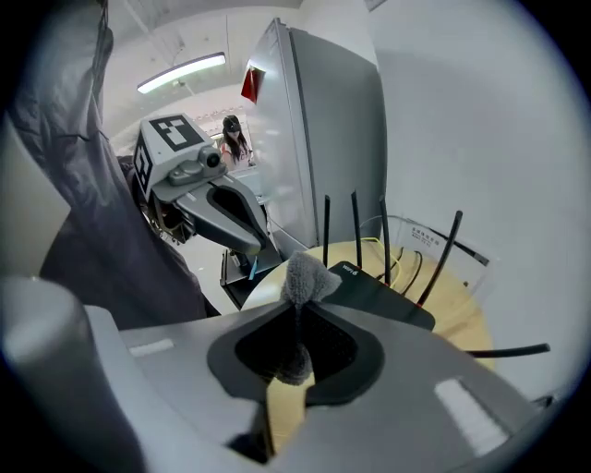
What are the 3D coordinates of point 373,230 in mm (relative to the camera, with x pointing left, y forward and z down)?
(-458, 787, -19)

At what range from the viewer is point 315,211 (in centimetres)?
50.9

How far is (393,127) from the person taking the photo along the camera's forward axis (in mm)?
343

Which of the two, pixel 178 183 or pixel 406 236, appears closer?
pixel 178 183

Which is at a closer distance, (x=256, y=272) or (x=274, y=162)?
(x=274, y=162)

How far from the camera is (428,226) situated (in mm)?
342

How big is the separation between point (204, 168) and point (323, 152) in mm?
409

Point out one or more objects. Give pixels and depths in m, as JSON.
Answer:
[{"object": "small grey cloth", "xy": [305, 275], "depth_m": 0.106}, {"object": "router", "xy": [385, 294], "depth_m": 0.243}]

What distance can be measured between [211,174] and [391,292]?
0.366m

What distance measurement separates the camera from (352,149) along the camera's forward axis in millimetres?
491

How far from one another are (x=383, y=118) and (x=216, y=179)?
832mm

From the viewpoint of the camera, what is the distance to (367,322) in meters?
0.067

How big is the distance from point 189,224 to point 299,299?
0.144m

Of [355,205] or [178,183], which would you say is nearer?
[178,183]

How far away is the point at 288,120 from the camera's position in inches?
13.97

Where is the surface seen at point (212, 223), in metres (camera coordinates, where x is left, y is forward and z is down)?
(0.086, 0.129, -0.011)

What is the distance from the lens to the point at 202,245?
2.108 m

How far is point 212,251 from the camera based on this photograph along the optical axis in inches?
75.77
